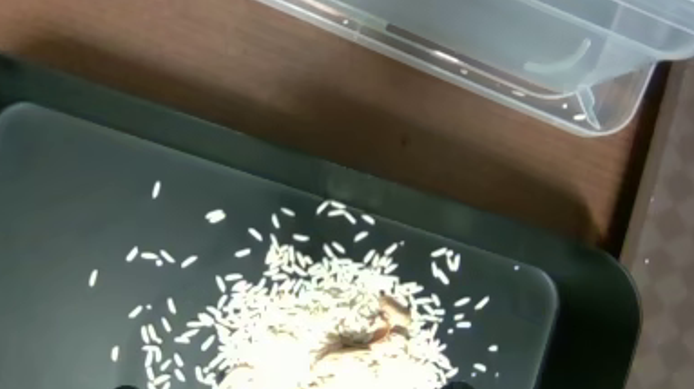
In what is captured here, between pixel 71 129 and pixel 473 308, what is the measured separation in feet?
0.60

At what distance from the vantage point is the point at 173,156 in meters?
0.24

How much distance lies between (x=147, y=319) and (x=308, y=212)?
0.258 ft

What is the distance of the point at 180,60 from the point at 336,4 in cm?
6.9

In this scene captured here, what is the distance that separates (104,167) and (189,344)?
0.08 metres

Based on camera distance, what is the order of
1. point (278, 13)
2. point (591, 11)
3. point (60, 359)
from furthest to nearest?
point (278, 13) → point (60, 359) → point (591, 11)

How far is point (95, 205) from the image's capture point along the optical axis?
0.756 feet

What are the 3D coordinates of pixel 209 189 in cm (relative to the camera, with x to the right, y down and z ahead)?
(-5.7, -0.2, 23.8)

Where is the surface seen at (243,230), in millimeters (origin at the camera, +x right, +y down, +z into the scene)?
(-43, 15, 239)

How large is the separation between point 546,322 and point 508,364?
0.02 metres

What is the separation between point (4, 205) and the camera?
225 millimetres

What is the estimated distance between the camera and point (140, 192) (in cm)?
23.4

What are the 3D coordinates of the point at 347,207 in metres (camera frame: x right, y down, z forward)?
(-0.001, 0.005, 0.246)

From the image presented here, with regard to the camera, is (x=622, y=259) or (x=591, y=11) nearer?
(x=591, y=11)

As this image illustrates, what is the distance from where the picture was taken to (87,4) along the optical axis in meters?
0.24

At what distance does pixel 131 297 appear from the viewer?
0.755 ft

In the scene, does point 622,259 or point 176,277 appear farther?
point 622,259

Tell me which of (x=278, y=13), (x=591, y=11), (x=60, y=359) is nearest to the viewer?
(x=591, y=11)

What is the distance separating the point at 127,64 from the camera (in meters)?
0.24

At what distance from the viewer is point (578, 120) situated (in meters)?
0.26

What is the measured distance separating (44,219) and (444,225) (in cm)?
16.2

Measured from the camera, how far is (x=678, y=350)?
264mm

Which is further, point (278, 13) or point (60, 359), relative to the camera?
point (278, 13)
